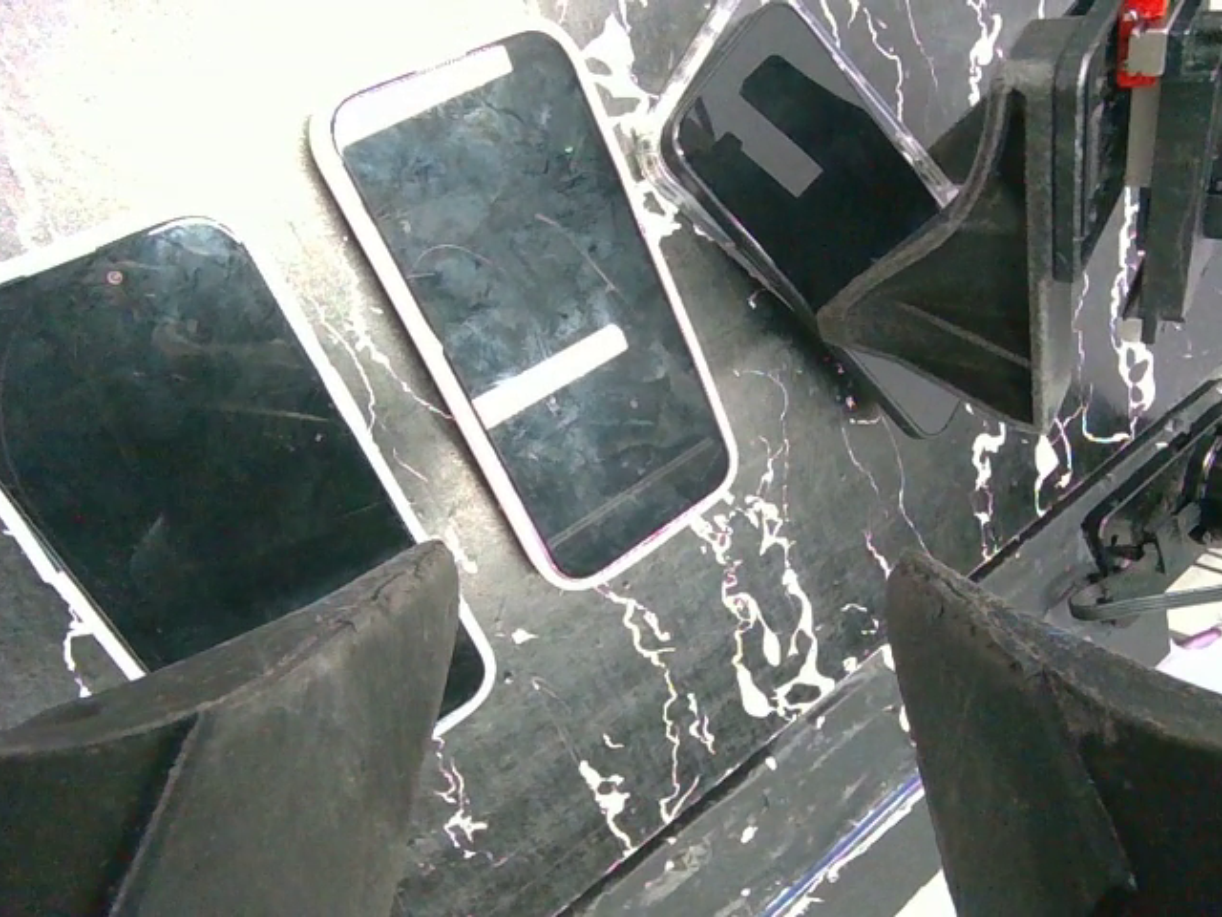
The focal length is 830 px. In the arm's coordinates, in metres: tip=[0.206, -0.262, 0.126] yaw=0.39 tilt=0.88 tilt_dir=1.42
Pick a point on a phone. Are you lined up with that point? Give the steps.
Phone: at (468, 157)
Where the gripper would land if lowered straight down: (488, 483)
Offset right in the image ≈ -0.004 m
Offset up in the image ≈ 0.087 m
Image right, in the arm's axes = (cos(yaw), sin(yaw)) = (cos(0.39), sin(0.39)) = (0.925, 0.380)
Image up, in the arm's axes = (-sin(yaw), cos(yaw)) = (-0.380, 0.925)
Move = offset right × image right + offset up × image up = -0.004 × (0.925, 0.380) + 0.087 × (-0.380, 0.925) = (-0.037, 0.079) m
Target = tip + move = (0.206, -0.262) + (-0.037, 0.079) = (0.169, -0.183) m
Length of the move = √((-0.037)² + 0.079²) = 0.087 m
Lined up (within 0.02 m)? 0.087 ≥ 0.02, so no
